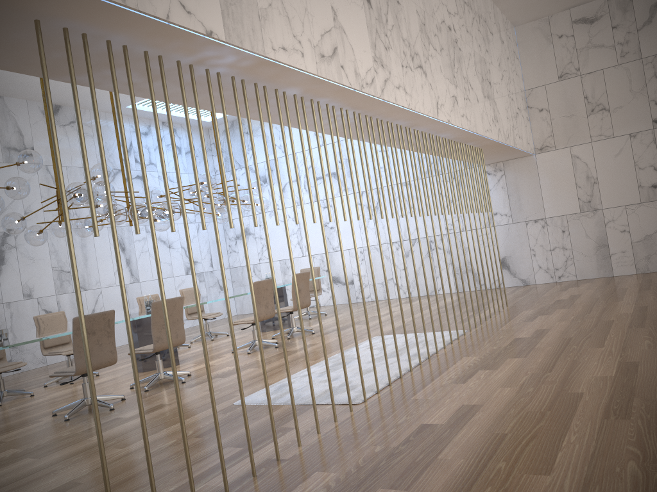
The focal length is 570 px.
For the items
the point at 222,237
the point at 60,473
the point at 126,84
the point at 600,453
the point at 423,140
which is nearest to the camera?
the point at 600,453

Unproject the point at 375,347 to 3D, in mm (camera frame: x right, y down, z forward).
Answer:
(560, 1224, 6849)

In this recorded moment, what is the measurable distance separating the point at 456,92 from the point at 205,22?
14.9 ft

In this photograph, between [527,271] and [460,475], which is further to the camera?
[527,271]

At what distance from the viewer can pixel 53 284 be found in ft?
35.2

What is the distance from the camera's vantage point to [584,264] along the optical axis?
1065 centimetres

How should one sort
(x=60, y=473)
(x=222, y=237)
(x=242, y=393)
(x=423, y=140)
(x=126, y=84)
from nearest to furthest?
1. (x=242, y=393)
2. (x=126, y=84)
3. (x=60, y=473)
4. (x=423, y=140)
5. (x=222, y=237)

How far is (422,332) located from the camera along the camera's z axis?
297 inches

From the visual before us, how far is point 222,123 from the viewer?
14821mm

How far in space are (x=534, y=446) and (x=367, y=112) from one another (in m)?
3.41

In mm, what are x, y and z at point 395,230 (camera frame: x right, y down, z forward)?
(1479, -347, 12549)

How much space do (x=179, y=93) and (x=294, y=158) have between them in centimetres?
92

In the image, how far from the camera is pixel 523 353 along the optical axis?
537 cm

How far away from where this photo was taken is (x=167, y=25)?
2.91 metres

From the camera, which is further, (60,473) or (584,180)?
(584,180)

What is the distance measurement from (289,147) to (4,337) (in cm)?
866

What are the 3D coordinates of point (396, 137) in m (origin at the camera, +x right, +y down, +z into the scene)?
(0.83, -1.33, 6.95)

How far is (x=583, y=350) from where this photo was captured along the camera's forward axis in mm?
5154

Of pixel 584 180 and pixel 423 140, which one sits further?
pixel 584 180

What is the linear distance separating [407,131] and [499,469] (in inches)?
159

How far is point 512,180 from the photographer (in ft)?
36.7

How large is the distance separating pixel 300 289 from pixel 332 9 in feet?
17.4

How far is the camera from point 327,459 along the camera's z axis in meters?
3.43
